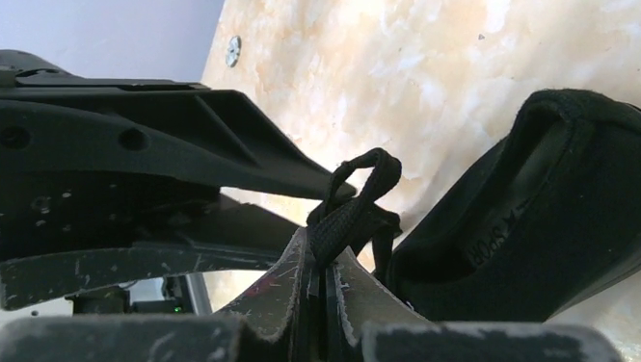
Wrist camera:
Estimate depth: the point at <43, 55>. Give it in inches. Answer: The point at <43, 55> sits about 23.5 in away.
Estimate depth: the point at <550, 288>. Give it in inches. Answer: The point at <550, 288> sits about 5.4 in away.
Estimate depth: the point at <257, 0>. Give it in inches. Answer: The point at <257, 0> sits about 19.2 in away.
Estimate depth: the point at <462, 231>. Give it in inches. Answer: The point at <462, 231> sits about 6.4 in away.
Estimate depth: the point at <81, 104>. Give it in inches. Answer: The point at <81, 104> sits about 5.5 in away.
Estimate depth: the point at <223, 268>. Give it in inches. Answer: The point at <223, 268> sits about 6.7 in away.
